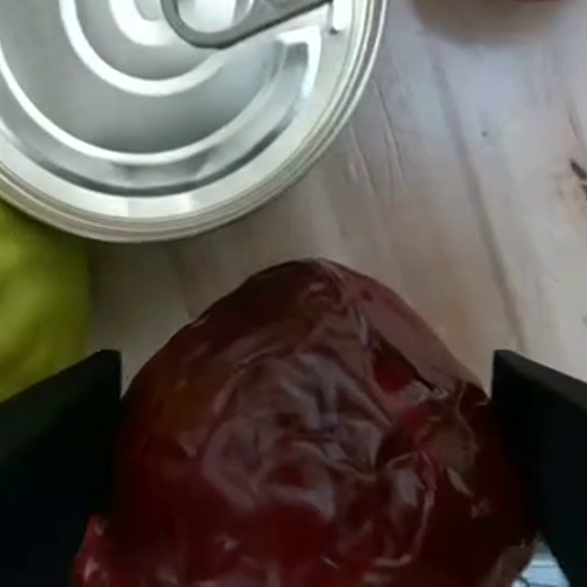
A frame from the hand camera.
**Question:** To stop the dark red food at (303, 432) from being pushed sideways into the can at (139, 83), which side of the dark red food at (303, 432) should a stopper go on, left or right, as the camera sees it?
**Answer:** left

**Question:** Taking the top-left corner as the origin, which would have the maximum y pixel coordinate, the dark red food at (303, 432) or the can at (139, 83)?
**Answer:** the dark red food

**Question:** If the arm must stay on the far side of the dark red food at (303, 432) from the can at (139, 83), which side of the dark red food at (303, 432) should it be on, left or right?
**Answer:** right

